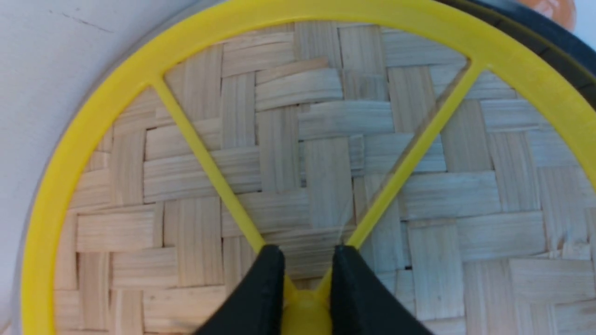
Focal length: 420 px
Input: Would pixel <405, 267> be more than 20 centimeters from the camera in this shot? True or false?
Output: false
